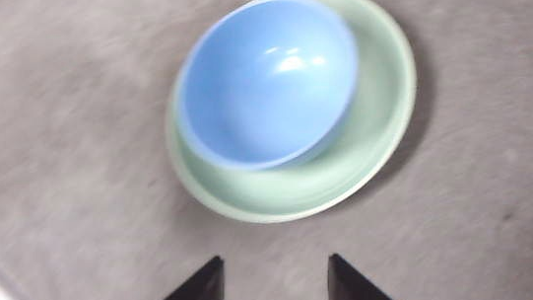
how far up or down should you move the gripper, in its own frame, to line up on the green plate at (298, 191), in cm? down 6.9
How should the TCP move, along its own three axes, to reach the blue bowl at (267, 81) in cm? left 0.6; up 0.2; forward 26.5
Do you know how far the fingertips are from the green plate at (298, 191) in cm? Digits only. 21.3
